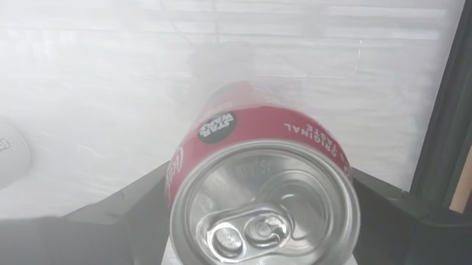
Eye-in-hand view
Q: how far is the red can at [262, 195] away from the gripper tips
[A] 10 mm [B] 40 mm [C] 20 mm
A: [B]
